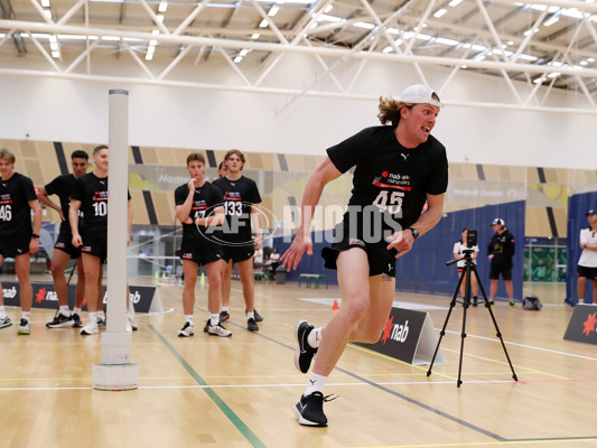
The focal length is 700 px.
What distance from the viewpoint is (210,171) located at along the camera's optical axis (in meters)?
26.0

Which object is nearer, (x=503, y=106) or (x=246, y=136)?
(x=503, y=106)

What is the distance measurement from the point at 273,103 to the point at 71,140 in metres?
7.25

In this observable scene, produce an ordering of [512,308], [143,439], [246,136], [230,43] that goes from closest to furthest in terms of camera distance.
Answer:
[143,439]
[512,308]
[230,43]
[246,136]

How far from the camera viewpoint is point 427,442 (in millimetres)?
3060

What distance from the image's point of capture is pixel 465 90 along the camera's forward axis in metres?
26.3

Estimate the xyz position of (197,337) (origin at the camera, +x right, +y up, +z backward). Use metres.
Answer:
(-1.01, -1.14, -7.05)

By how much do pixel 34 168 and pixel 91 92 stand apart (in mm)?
3348

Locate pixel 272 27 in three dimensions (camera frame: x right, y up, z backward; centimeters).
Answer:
(-59, 449, -1611)

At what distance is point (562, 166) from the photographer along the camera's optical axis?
2747 centimetres

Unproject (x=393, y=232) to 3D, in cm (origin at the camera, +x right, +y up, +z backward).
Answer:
(50, -4, -367)

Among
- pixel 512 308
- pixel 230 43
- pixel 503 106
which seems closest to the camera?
pixel 512 308

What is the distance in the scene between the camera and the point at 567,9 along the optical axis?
16.1 metres

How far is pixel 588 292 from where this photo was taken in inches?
551

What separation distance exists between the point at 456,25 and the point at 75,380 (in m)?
14.7

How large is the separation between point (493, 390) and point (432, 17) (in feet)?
44.9

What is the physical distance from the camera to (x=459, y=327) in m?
8.80

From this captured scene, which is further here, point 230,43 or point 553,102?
point 553,102

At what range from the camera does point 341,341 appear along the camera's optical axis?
3446mm

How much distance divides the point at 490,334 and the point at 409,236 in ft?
16.4

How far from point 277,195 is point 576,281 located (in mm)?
13649

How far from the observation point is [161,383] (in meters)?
4.41

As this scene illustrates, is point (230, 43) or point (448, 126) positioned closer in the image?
point (230, 43)
